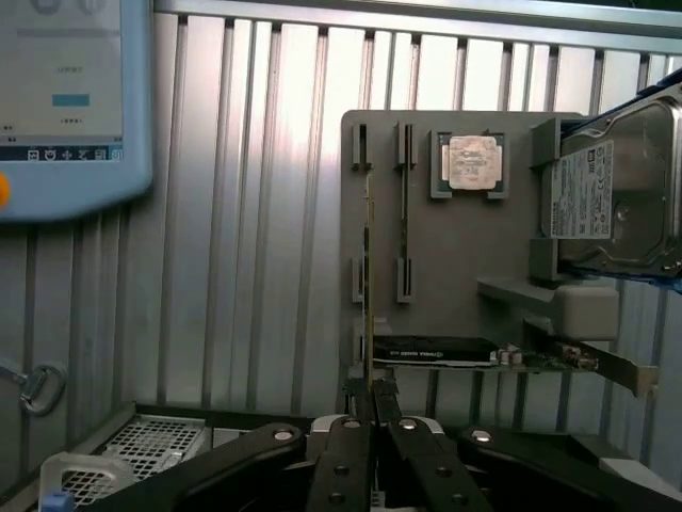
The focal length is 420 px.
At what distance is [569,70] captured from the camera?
35.9 centimetres

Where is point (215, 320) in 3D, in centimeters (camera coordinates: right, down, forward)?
(-10.7, 5.1, 36.3)

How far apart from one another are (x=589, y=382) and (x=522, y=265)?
126mm

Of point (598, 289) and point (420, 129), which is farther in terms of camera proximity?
point (420, 129)

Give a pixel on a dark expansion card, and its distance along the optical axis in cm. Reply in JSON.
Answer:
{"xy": [469, 352], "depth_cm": 28.7}

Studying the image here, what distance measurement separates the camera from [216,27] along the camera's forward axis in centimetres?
35.5

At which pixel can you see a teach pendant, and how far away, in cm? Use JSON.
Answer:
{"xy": [64, 96], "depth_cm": 32.4}

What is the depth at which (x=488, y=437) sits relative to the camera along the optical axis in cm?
9.9

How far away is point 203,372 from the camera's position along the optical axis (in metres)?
0.365

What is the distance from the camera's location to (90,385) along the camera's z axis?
364 millimetres

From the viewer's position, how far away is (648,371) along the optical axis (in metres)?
0.244

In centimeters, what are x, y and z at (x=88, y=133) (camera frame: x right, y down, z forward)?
(-19.5, -9.9, 32.4)

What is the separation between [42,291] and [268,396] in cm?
21.6

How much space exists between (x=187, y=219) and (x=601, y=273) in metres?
0.322

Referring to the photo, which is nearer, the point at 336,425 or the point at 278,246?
the point at 336,425

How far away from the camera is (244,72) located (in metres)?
0.357

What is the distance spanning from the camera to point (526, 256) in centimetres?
35.7

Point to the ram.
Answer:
(369, 289)

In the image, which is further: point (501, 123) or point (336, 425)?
point (501, 123)

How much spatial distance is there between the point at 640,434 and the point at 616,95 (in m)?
0.302
